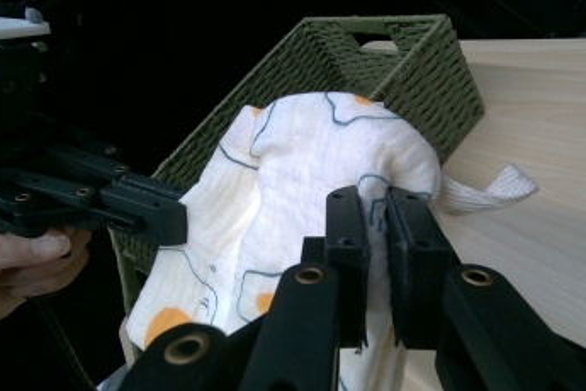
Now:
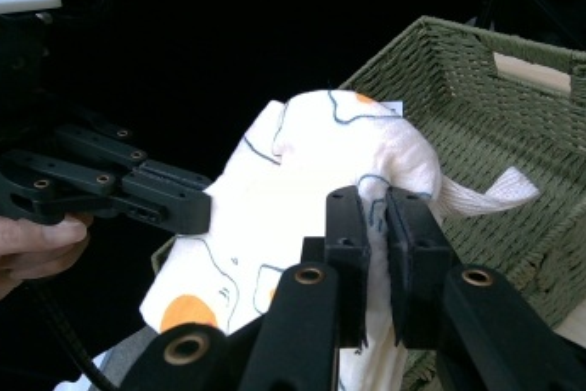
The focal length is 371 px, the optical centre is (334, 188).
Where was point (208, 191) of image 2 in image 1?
moved
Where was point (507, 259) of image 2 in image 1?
hidden
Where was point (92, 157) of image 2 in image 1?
moved
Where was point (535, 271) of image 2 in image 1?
hidden
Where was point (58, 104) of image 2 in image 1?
moved
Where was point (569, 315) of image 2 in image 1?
hidden
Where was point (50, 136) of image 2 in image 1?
moved
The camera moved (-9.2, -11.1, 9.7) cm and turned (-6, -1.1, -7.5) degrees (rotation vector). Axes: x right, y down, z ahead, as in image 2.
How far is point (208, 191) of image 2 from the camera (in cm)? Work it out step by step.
Same point in image 1: it moved, so can't triangulate
Depth ≈ 17.4 cm
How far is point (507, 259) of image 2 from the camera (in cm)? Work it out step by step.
Same point in image 1: hidden, so can't triangulate
Depth ≈ 32.1 cm
